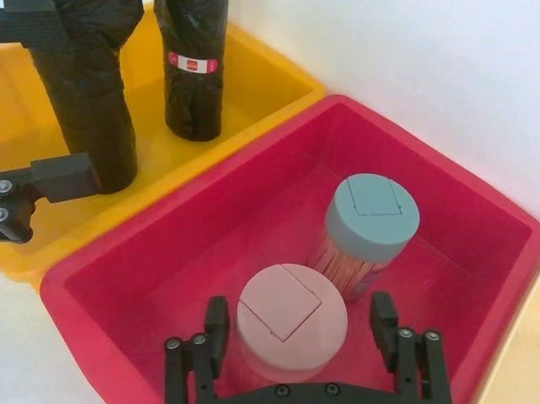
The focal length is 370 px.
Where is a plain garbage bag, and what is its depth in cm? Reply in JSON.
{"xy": [84, 93], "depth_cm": 20.3}
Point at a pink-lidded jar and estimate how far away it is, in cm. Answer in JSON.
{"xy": [293, 315], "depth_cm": 15.8}
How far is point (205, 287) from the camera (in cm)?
24.4
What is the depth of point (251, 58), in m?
0.30
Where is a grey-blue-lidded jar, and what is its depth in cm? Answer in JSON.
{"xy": [370, 220], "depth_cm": 19.6}
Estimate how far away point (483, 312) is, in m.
0.20
